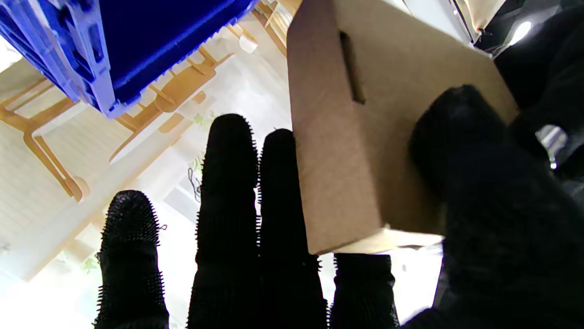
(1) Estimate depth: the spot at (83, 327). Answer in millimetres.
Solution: 441 millimetres
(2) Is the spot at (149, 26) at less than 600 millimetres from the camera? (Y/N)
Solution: Y
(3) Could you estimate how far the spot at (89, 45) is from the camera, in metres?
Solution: 0.12 metres
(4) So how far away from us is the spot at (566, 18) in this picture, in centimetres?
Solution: 16 centimetres
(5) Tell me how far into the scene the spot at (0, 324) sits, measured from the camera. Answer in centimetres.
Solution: 40 centimetres
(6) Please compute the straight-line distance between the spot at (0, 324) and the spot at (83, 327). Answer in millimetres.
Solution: 107 millimetres
